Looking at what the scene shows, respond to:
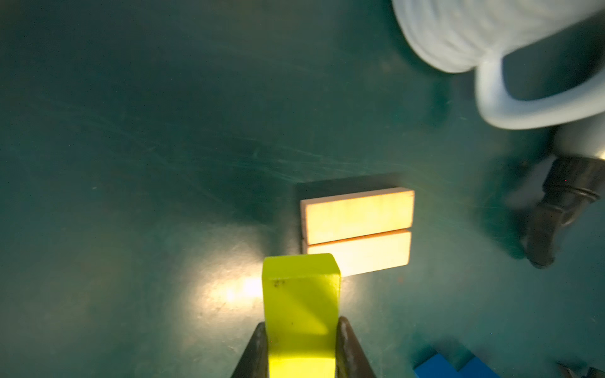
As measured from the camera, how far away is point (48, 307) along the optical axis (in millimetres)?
121

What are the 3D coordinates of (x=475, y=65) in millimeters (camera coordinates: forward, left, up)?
(122, -102, 77)

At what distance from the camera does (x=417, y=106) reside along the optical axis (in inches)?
5.57

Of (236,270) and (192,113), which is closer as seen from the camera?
(192,113)

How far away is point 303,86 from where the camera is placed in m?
0.123

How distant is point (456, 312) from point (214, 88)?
258mm

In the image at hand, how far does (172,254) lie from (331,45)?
0.490ft

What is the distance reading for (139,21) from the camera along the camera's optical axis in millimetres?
101

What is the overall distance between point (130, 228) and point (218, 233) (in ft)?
0.155

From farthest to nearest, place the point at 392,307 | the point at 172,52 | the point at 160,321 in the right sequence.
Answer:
1. the point at 392,307
2. the point at 160,321
3. the point at 172,52

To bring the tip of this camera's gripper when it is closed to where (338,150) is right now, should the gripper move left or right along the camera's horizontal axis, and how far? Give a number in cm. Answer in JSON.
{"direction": "right", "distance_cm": 2.7}

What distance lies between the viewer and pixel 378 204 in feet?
0.449

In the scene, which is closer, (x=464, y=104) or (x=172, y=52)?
(x=172, y=52)

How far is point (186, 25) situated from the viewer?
10.5 centimetres

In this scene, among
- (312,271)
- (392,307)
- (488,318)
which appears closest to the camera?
(312,271)

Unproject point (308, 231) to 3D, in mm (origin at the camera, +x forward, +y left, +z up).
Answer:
(131, -6, -13)

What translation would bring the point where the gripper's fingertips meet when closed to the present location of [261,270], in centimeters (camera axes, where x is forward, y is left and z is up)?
(5.1, 2.5, 1.1)

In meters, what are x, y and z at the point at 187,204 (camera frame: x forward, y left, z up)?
(0.125, 0.065, 0.002)

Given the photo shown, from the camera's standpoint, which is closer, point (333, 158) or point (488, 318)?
point (333, 158)

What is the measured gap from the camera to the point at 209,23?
4.21 inches

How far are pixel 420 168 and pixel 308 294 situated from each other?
0.125 metres

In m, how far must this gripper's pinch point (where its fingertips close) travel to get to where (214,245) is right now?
0.072

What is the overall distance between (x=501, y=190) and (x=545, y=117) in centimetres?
8.6

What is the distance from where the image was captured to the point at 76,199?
11.2 centimetres

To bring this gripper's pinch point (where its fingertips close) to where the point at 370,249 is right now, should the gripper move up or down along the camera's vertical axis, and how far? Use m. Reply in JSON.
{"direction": "up", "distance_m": 0.025}

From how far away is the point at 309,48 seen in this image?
0.119 m

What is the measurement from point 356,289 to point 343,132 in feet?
0.360
